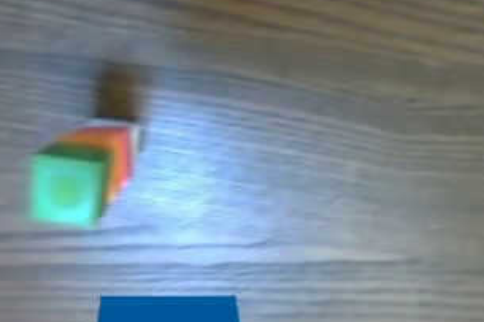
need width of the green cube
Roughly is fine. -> 3 cm
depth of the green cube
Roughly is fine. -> 19 cm
